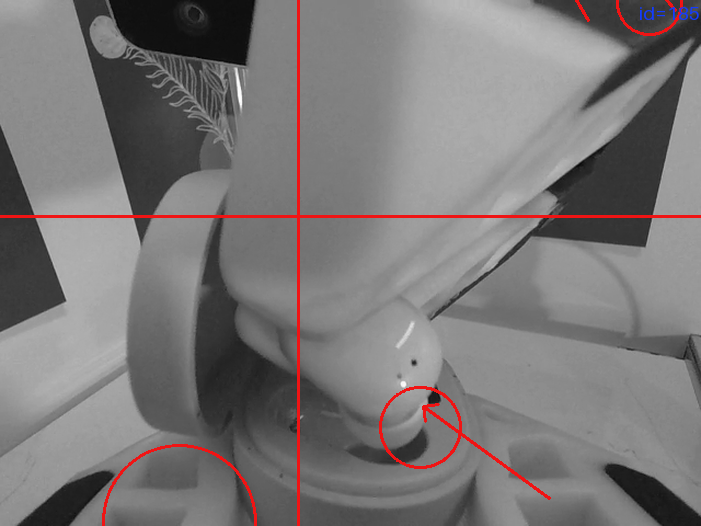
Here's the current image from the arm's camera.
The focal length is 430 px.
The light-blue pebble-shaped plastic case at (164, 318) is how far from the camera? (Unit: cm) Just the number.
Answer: 4.7
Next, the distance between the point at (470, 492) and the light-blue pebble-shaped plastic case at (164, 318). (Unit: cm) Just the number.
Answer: 4.5
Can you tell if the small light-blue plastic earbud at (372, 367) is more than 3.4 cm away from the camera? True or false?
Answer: true
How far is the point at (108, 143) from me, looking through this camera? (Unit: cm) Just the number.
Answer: 57.6
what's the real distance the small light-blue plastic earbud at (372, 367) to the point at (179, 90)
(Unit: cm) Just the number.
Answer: 73.2
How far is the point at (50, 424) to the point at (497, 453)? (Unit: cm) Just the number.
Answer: 63.1
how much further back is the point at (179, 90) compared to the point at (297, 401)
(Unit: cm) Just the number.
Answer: 60.6
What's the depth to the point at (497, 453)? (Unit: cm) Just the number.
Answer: 6.2
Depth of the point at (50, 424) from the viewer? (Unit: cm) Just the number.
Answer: 52.6
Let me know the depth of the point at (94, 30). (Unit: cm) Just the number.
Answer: 54.0
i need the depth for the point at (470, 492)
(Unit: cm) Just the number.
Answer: 5.7
